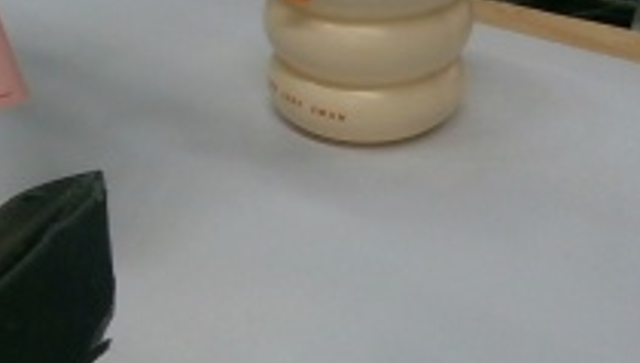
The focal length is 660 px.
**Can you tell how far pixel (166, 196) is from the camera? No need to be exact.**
12 inches

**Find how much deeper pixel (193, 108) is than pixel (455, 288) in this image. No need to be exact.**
4 inches

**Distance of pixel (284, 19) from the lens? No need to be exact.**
12 inches

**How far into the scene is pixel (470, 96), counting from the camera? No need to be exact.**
14 inches

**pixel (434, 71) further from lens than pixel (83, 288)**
yes

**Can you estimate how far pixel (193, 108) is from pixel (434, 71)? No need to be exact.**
5 inches

